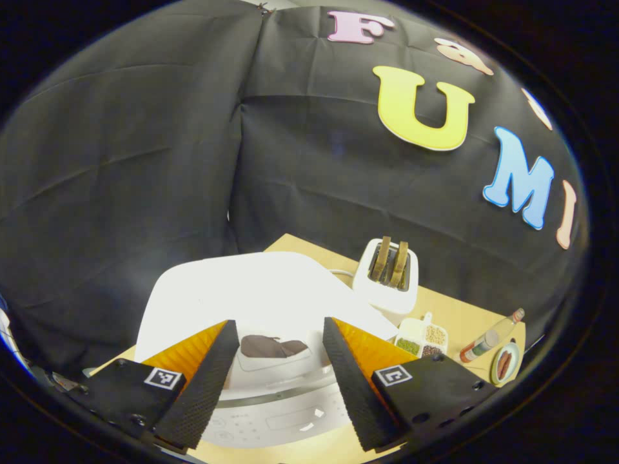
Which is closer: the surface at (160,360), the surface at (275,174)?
surface at (160,360)
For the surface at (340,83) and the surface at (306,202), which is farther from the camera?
surface at (306,202)
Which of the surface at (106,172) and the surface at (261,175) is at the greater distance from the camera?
surface at (261,175)
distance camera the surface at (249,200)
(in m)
0.715
